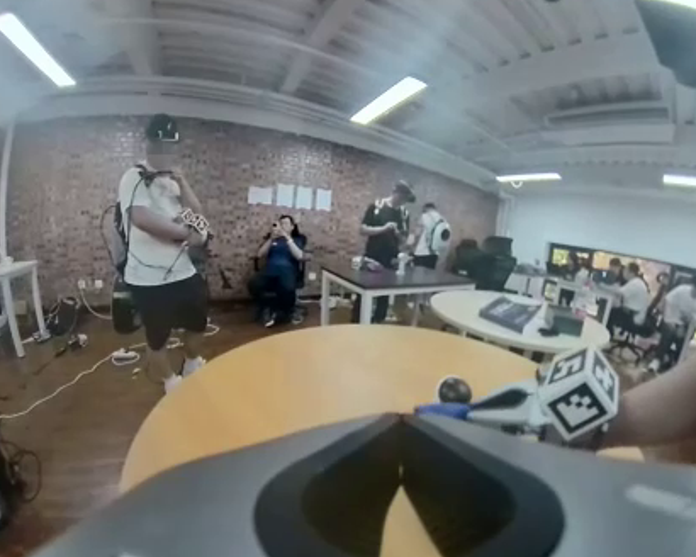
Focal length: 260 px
Operator: The surface at (449, 106) vs the surface at (265, 145): is the first one nearer the camera? Answer yes or no.
Robot: Yes.
Operator: Depth estimate for the surface at (282, 155), please. No need to be exact. Say it as you would aloud.
Robot: Three hundred one centimetres.
Operator: distance camera the surface at (335, 231)
No need to be exact. Say it as you would aloud.
Robot: Three hundred forty-eight centimetres.
Operator: Which is the closer of the two, the surface at (491, 99) or the surface at (318, 174)?
Robot: The surface at (491, 99).
Operator: distance from camera to the surface at (386, 68)? No need to be exact. Say it as you would aloud.
Robot: Two hundred twenty centimetres.
Operator: Can you estimate how far the surface at (449, 106) is from the surface at (282, 155)? No need to be exact. Say it as you would aloud.
Robot: Two hundred one centimetres.
Operator: I'd like to know the distance between the surface at (491, 99) and the surface at (335, 231). No need to be exact. Say it as you would aloud.
Robot: Two hundred forty-two centimetres.
